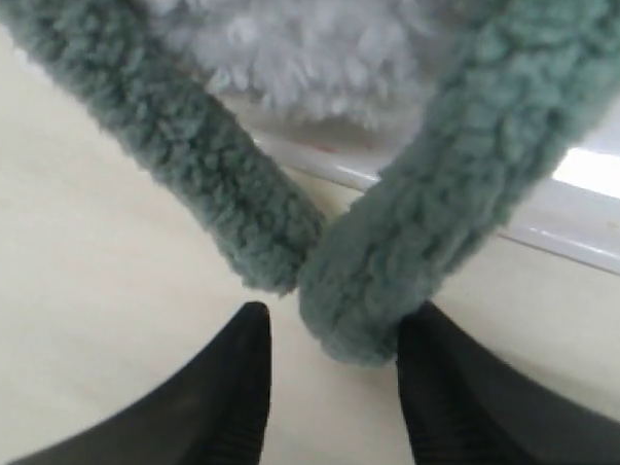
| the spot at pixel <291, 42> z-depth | 8.6 centimeters |
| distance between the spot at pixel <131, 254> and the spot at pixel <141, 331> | 2.8 centimeters |
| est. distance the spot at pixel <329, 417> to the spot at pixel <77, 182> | 12.6 centimeters |
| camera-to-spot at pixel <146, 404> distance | 7.4 centimeters |
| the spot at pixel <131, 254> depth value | 18.8 centimeters |
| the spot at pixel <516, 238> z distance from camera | 15.2 centimeters |
